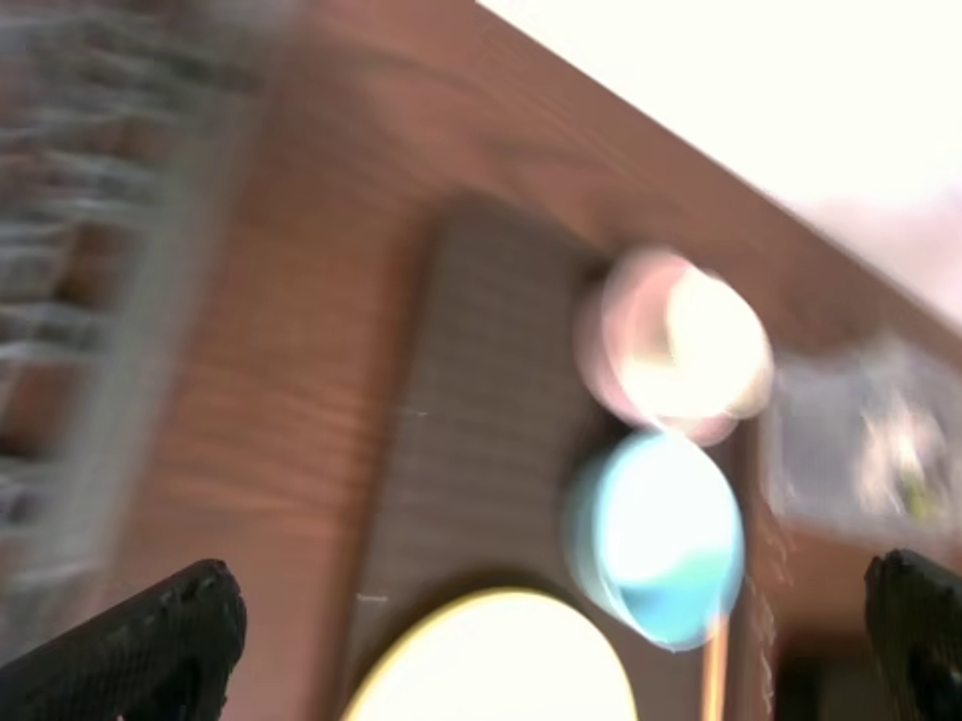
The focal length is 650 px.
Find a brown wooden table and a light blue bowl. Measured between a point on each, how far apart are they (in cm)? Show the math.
Brown wooden table: at (341, 161), depth ≈ 34.9 cm
Light blue bowl: at (658, 529), depth ≈ 42.9 cm
Gap in the image plane ≈ 28.6 cm
Depth gap = 42.9 - 34.9 = 8.0 cm
Straight-line distance = √(gap in the image plane² + depth gap²) = √(28.6² + 8.0²) = 29.7 cm
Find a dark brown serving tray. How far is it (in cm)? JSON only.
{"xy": [482, 403], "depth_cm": 37.4}
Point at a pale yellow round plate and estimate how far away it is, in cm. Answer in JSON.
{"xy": [490, 671], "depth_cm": 34.5}
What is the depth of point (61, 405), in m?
0.251
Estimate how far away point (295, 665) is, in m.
0.295
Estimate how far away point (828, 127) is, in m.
0.510
